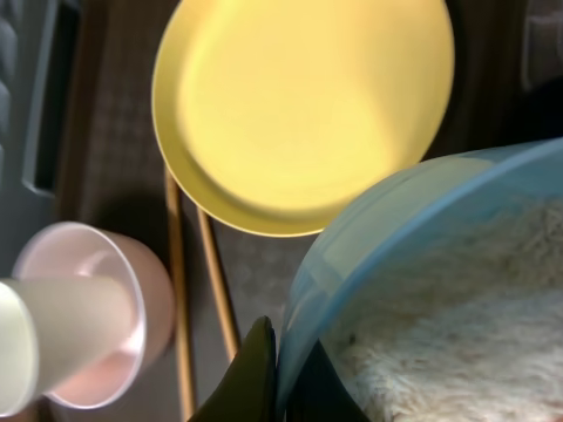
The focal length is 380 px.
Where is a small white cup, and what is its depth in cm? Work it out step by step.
Position in the image: (39, 327)
Opposite edges: (39, 279), (44, 393)
Size in pixels = √((44 - 39)² + (393 - 279)²) = 114 px
True size ≈ 6.5 cm
Depth = focal length × true size / size in pixels = 380 × 6.5 / 114 = 21.7 cm
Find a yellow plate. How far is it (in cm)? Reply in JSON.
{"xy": [302, 83], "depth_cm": 23.8}
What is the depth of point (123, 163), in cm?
29.1
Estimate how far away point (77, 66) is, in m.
0.299
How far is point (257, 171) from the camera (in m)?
0.249
